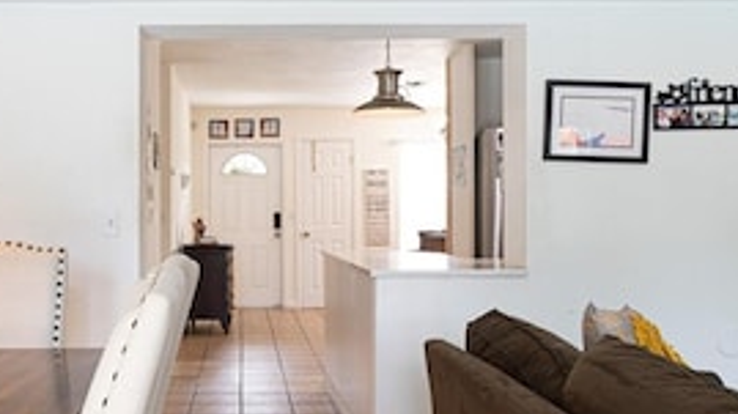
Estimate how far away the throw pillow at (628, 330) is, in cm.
235.0
